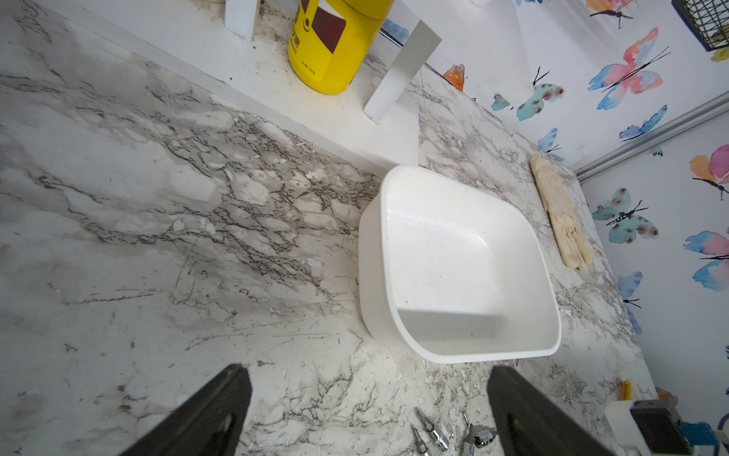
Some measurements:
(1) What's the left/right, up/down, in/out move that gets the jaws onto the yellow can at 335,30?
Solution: Left by 0.028m, up by 0.134m and forward by 0.210m
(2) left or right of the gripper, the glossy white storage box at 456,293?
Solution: Right
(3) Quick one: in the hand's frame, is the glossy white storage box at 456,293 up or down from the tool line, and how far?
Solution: Down by 0.113m
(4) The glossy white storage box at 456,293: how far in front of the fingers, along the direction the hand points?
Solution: 0.182m
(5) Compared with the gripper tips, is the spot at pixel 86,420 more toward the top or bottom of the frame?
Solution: Bottom
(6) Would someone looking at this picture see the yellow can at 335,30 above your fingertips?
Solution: Yes
